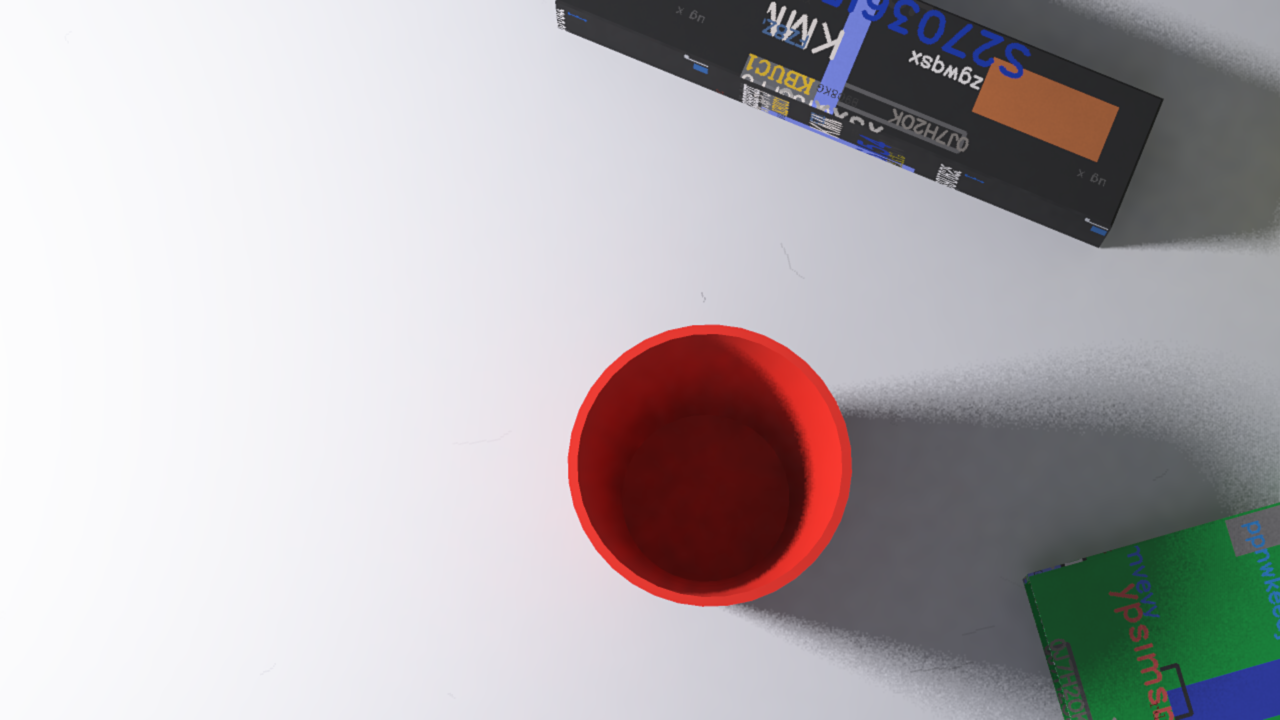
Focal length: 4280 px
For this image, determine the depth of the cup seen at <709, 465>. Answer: 1.41m.
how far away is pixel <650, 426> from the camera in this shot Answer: 1.40m.
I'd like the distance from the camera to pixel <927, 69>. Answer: 1.39m.
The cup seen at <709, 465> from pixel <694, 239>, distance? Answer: 0.08m.
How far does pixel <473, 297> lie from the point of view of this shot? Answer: 1.42m.
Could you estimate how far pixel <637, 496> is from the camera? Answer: 1.41m.
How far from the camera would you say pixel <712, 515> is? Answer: 1.41m.
